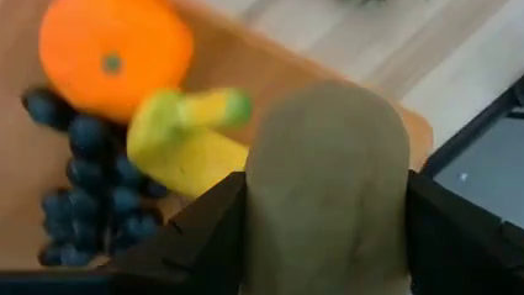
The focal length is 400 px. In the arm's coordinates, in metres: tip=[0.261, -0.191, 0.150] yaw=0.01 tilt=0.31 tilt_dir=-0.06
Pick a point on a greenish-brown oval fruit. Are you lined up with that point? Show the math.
Greenish-brown oval fruit: pixel (324, 285)
Going straight down, the gripper lands at: (325, 186)
Gap right in the image ≈ -0.010 m
Gap up in the image ≈ -0.010 m
Image right, in the arm's axes = (cos(yaw), sin(yaw)) = (cos(0.01), sin(0.01)) = (1.000, 0.010)
Image up, in the arm's axes = (-sin(yaw), cos(yaw)) = (-0.010, 1.000)
Move = gap right × image right + gap up × image up = -0.010 × (1.000, 0.010) + (-0.010) × (-0.010, 1.000) = (-0.010, -0.010) m
Goal = tip + move = (0.261, -0.191) + (-0.010, -0.010) = (0.251, -0.201) m
Length of the move = √((-0.010)² + (-0.010)²) = 0.014 m
Lined up (within 0.02 m)? 0.014 < 0.02, so yes
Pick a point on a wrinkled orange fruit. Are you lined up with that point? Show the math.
Wrinkled orange fruit: pixel (116, 43)
Going straight down, the gripper lands at: (325, 186)
Gap right in the image ≈ -0.059 m
Gap up in the image ≈ 0.023 m
Image right, in the arm's axes = (cos(yaw), sin(yaw)) = (cos(0.01), sin(0.01)) = (1.000, 0.010)
Image up, in the arm's axes = (-sin(yaw), cos(yaw)) = (-0.010, 1.000)
Move = gap right × image right + gap up × image up = -0.059 × (1.000, 0.010) + 0.023 × (-0.010, 1.000) = (-0.059, 0.022) m
Goal = tip + move = (0.261, -0.191) + (-0.059, 0.022) = (0.202, -0.169) m
Length of the move = √((-0.059)² + 0.022²) = 0.063 m
Lined up (within 0.02 m)? 0.063 ≥ 0.02, so no
